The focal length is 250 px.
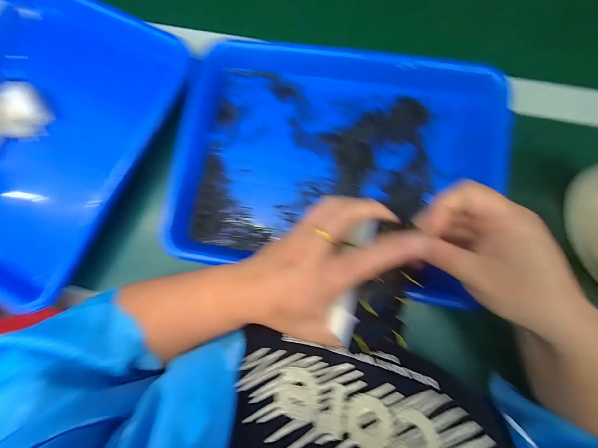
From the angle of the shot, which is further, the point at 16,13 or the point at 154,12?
the point at 154,12

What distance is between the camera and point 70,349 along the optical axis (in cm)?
18.9

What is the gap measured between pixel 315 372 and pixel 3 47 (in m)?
0.502

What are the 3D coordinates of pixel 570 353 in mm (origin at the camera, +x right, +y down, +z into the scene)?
(185, 88, 173)

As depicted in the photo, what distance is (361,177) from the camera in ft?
0.915

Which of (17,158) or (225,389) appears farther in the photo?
(17,158)

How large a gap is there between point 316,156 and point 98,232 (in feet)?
0.848

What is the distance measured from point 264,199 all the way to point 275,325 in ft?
0.460

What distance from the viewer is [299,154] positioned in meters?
0.291

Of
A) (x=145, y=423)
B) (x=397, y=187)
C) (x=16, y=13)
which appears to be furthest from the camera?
(x=16, y=13)

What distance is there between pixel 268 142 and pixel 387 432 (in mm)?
281

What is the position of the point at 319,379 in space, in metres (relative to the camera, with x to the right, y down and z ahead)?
(0.015, 0.112, 0.183)

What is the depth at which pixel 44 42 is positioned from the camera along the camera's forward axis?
32.8cm

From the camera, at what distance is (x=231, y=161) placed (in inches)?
11.32

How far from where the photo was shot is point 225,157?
28.7cm

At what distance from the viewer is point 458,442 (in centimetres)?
16.3

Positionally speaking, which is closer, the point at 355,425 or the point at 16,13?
the point at 355,425

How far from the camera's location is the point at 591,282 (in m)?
0.257

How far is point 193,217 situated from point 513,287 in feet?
0.927

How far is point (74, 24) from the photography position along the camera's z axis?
340 mm

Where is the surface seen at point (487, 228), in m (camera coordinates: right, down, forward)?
(0.124, 0.003, 0.167)

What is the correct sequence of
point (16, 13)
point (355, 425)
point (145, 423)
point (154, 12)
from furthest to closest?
point (154, 12)
point (16, 13)
point (355, 425)
point (145, 423)

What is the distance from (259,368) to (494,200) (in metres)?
0.193
